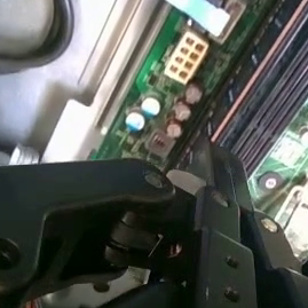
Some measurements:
Is the spot at (207, 74) further back in the scene than the ram at (247, 93)?
Options: No | Yes
Answer: Yes
Is the spot at (287, 294) further back in the scene than the spot at (297, 71)?
Options: Yes | No
Answer: No
Is the spot at (119, 270) further back in the scene than the spot at (147, 19)?
Options: No | Yes
Answer: No
what is distance of the spot at (264, 92) to the camera
Options: 4.8 cm | 19.3 cm | 9.6 cm
Answer: 19.3 cm
How far is the spot at (159, 55) from me, looking through this camera?
Options: 19.3 cm | 9.7 cm | 38.2 cm | 4.9 cm
Answer: 19.3 cm
